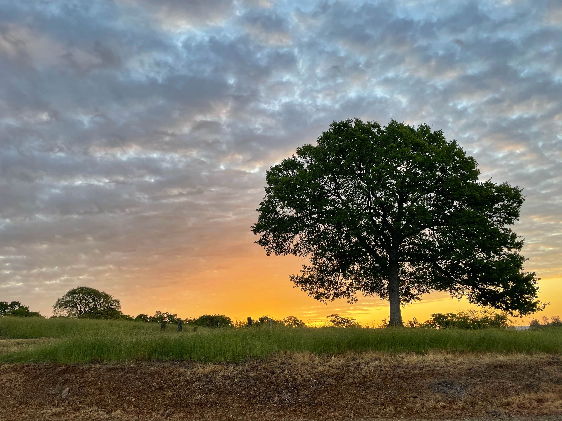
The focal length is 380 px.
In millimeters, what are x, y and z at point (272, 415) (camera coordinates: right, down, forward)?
(-217, 4951, 9078)

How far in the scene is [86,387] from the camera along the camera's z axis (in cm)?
1090

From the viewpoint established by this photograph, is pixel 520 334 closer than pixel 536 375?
No

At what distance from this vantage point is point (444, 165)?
22625 millimetres

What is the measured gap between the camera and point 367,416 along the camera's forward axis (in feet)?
29.3

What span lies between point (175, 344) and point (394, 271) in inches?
598

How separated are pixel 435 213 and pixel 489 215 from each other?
355cm

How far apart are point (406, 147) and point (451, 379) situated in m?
15.1

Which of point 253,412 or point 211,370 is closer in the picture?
point 253,412

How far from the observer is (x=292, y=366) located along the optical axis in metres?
11.9

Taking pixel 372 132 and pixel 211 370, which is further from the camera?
pixel 372 132

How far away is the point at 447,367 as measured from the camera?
11.7 m

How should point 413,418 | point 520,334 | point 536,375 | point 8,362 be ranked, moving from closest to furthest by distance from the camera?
1. point 413,418
2. point 536,375
3. point 8,362
4. point 520,334

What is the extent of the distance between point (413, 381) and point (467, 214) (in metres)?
13.5

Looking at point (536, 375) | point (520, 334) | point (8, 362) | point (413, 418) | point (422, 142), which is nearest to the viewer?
point (413, 418)

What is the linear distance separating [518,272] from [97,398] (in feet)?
73.5

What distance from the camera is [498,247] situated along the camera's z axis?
22188 millimetres

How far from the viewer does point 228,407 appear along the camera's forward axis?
9516mm

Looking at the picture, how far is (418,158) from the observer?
847 inches

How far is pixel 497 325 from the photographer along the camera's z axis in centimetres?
2394

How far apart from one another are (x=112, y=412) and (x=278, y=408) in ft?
13.6

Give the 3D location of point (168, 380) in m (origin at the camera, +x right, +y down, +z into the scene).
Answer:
(-3.31, 5.03, 11.09)

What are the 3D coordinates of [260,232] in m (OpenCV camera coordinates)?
(-1.47, 1.59, 26.67)
